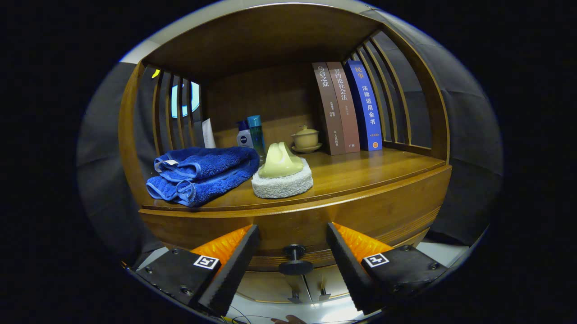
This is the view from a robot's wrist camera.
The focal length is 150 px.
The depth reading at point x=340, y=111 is 29.4 centimeters.
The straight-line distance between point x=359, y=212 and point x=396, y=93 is 30.3 centimeters.
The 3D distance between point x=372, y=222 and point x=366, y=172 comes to 8.2 centimeters.
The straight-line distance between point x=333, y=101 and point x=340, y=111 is 3.1 centimeters.
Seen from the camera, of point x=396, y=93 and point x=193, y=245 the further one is point x=396, y=93.
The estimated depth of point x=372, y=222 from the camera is 13.3 centimeters.
